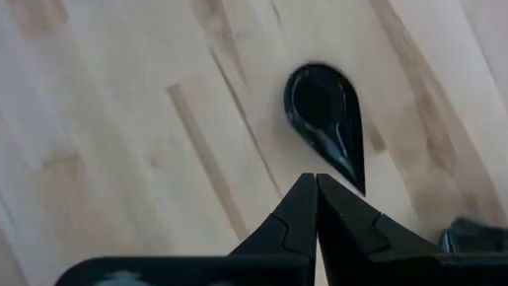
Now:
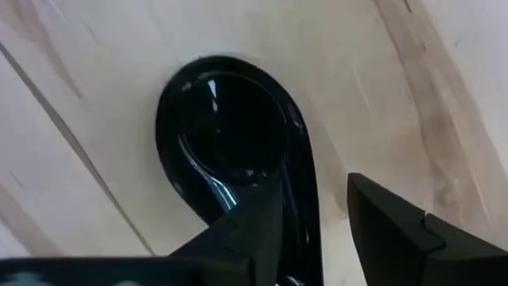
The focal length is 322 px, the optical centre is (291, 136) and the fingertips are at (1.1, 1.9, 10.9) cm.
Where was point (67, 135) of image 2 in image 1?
[237, 102]
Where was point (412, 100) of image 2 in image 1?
[410, 88]
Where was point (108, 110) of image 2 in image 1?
[260, 90]
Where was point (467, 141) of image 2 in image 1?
[441, 109]
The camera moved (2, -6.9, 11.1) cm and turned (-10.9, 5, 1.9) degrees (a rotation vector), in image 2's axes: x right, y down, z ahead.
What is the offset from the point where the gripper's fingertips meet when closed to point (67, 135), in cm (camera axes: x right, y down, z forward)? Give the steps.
Match in image 1: (237, 102)
Lens distortion: small
With the camera's turn undone = (237, 102) rotated by (10.9, -5, -1.9) degrees = (203, 39)
Shift in x = 203 - 67 = 136 px
Pixels from centre = 203 - 291 = -88 px
Depth = (focal length × move right - pixels from centre × move ahead) / shift = (322 × 2 - (-88) × 11.1) / 136 = (644 - (-976.8)) / 136 = 1620.8 / 136 = 11.9 cm
Right of the camera = (x - centre x) × depth / focal length = (67 - 291) × 11.9 / 322 = -8.3 cm
Down from the camera = (y - centre y) × depth / focal length = (135 - 136) × 11.9 / 322 = 0.0 cm
From the fingertips = (right, down, depth) - fingertips = (-8.3, 0.0, 11.9) - (1.1, 1.9, 10.9) = (-9.4, -1.9, 1.0) cm
If I closed now, would that point be between the fingertips? no
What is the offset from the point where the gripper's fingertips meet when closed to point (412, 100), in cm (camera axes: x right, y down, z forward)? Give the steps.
Match in image 1: (410, 88)
Lens distortion: small
With the camera's turn undone = (410, 88) rotated by (10.9, -5, -1.9) degrees = (381, 21)
Shift in y = 21 - 100 = -79 px
Pixels from centre = 21 - 136 = -115 px
Depth = (focal length × move down - pixels from centre × move ahead) / shift = (322 × (-6.9) - (-115) × 11.1) / (-79) = (-2221.8 - (-1276.5)) / (-79) = -945.3 / (-79) = 12.0 cm
Right of the camera = (x - centre x) × depth / focal length = (412 - 291) × 12.0 / 322 = 4.5 cm
Down from the camera = (y - centre y) × depth / focal length = (100 - 136) × 12.0 / 322 = -1.3 cm
From the fingertips = (right, down, depth) - fingertips = (4.5, -1.3, 12.0) - (1.1, 1.9, 10.9) = (3.4, -3.2, 1.1) cm
If I closed now, would that point be between the fingertips? no
